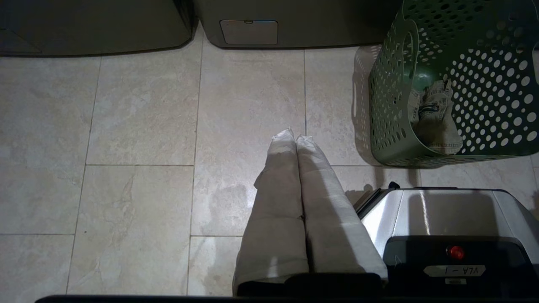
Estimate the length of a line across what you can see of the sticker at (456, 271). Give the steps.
True size: about 11.9 cm
Endpoints: (423, 271), (484, 271)
Apparent size = 484 - 423 = 61 px
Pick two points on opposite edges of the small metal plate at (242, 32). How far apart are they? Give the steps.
True size: about 16.7 cm
Endpoints: (222, 32), (277, 32)
Apparent size = 277 - 222 = 55 px
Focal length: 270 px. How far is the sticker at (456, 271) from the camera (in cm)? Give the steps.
Distance from the camera = focal length * true size / apparent size = 270 * 11.9 / 61 = 52.7 cm
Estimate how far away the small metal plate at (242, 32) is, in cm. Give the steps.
Distance from the camera = focal length * true size / apparent size = 270 * 16.7 / 55 = 82.0 cm
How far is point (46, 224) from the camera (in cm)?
84.6
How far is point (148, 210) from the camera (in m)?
0.84
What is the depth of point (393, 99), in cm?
61.6
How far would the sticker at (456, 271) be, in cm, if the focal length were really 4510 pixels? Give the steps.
Distance from the camera = focal length * true size / apparent size = 4510 * 11.9 / 61 = 879.8 cm
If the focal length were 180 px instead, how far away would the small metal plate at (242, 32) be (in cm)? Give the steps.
Distance from the camera = focal length * true size / apparent size = 180 * 16.7 / 55 = 54.7 cm
